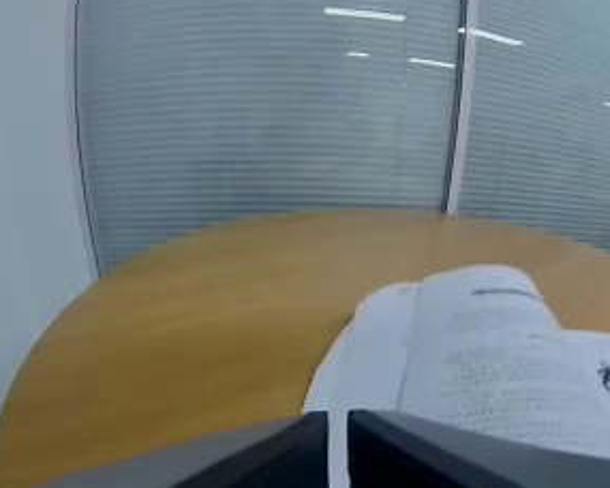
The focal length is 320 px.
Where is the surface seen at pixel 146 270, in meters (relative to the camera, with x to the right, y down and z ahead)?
(-0.232, 0.038, 0.451)

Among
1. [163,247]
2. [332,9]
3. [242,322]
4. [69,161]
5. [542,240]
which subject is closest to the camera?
[242,322]

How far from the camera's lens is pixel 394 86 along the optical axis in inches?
31.19

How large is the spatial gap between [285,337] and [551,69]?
1.092 meters

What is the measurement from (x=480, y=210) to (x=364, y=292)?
2.372 feet

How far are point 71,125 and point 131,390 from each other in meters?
0.889

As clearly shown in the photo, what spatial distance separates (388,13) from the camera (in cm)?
72.7

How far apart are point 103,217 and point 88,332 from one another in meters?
0.729

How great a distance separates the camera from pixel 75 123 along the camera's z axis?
0.792 meters

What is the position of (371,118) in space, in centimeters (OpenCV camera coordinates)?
(17.4, -33.9, 82.1)

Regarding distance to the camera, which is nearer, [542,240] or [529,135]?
[542,240]

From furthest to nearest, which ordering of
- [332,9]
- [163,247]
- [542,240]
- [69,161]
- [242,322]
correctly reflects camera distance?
[69,161] → [332,9] → [542,240] → [163,247] → [242,322]

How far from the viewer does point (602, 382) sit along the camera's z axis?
188mm

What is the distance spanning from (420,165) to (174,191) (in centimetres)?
69.7

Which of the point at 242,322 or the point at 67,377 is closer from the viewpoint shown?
the point at 67,377

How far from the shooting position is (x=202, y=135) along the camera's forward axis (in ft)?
2.722

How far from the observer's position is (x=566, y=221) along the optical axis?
3.026ft

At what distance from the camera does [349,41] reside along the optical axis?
2.472ft

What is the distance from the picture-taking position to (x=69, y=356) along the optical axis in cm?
26.0

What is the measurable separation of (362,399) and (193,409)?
124mm

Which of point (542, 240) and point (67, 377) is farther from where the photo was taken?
point (542, 240)

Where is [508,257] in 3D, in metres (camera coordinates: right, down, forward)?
(0.364, 0.023, 0.510)

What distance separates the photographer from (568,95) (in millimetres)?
780
